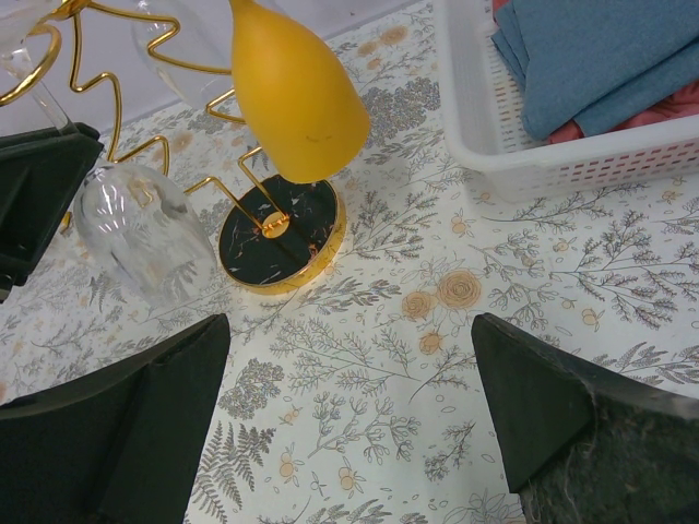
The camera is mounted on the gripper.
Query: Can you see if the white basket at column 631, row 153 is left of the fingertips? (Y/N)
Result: N
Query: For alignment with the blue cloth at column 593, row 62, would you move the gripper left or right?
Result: right
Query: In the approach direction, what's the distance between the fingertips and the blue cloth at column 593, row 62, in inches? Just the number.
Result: 10.1
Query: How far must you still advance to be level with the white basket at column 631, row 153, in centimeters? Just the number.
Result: 16.0
